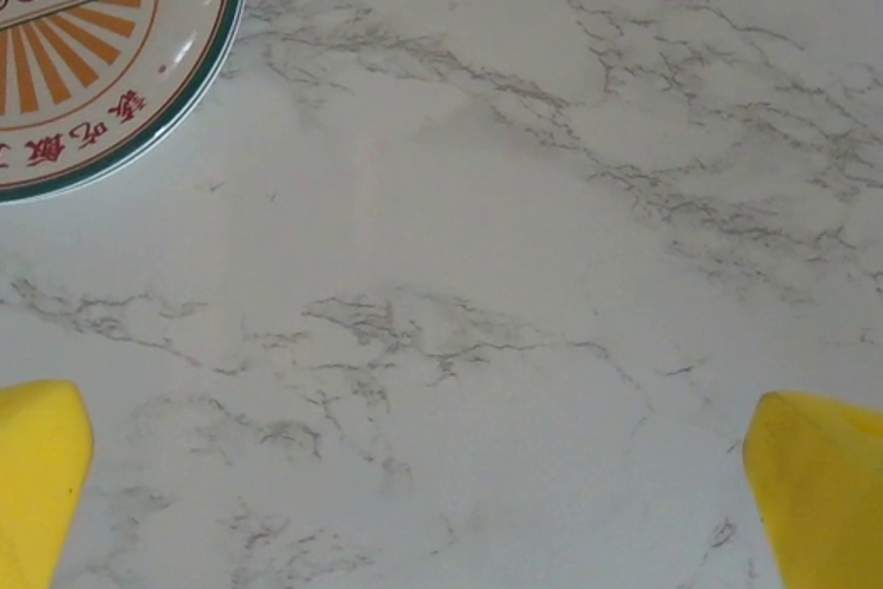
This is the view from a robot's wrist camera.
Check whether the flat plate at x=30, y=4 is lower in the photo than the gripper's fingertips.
no
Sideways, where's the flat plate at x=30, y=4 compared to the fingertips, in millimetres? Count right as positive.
-168
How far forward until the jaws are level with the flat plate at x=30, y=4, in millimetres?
215
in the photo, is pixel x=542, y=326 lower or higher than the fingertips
higher
